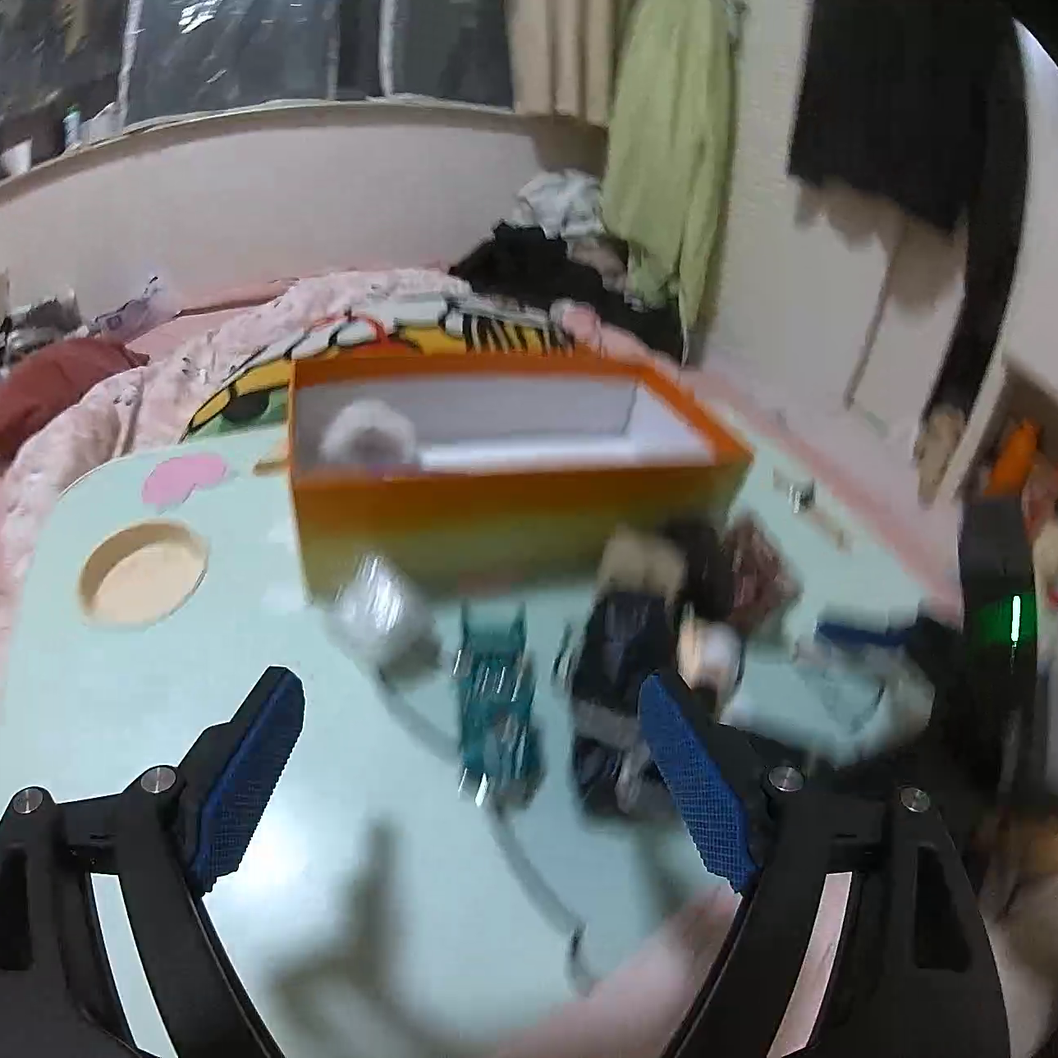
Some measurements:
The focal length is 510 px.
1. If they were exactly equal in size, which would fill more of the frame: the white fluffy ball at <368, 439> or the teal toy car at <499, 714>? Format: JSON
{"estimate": "the teal toy car"}
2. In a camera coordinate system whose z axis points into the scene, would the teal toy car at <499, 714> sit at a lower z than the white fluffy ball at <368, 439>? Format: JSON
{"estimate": "yes"}
